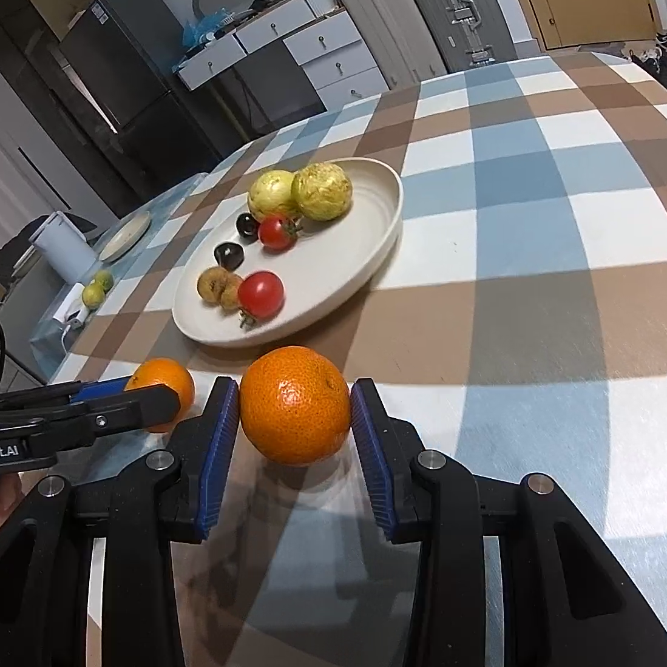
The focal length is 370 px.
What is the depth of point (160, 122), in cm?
204.3
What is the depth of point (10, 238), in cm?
274.0
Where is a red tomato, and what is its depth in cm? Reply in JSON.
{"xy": [277, 231], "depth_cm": 29.0}
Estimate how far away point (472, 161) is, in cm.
26.2
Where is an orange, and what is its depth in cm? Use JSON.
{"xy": [294, 403], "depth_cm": 11.2}
